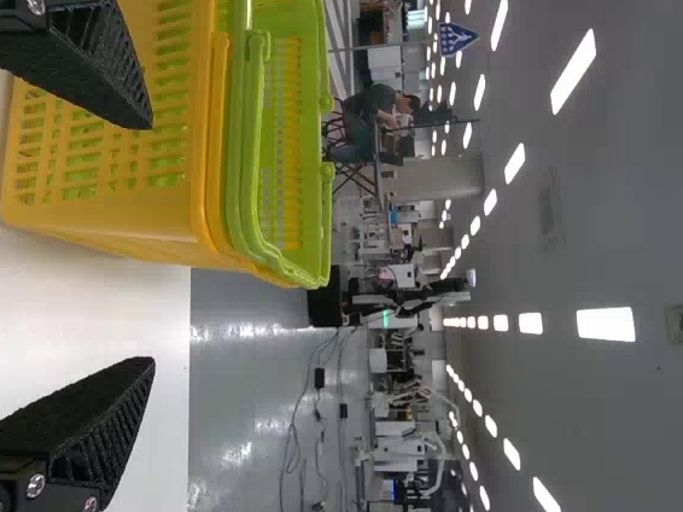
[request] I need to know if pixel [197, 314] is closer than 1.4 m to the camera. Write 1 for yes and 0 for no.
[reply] 0
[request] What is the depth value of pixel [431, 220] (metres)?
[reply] ~8.61 m
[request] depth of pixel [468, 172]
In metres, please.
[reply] ~7.87 m
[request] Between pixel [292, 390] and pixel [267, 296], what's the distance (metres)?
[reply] ~0.98 m
